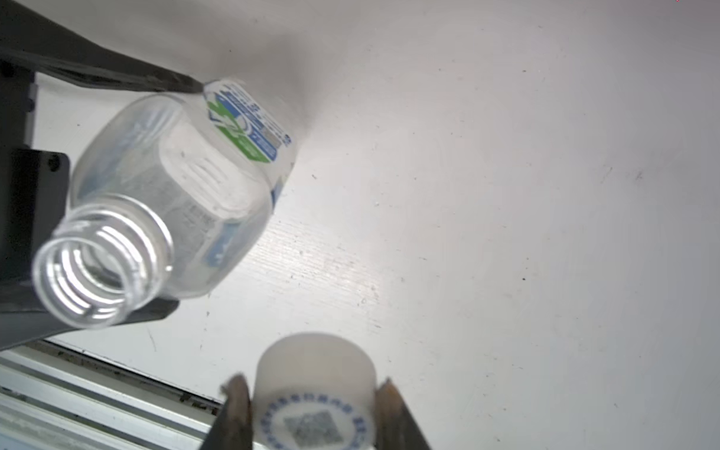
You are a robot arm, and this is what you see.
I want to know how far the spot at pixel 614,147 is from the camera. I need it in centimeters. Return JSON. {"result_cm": 28.4}
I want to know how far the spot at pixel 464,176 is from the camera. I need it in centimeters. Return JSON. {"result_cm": 28.8}
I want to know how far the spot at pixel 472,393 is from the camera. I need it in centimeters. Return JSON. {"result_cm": 34.5}
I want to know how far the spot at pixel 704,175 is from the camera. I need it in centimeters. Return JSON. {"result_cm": 29.2}
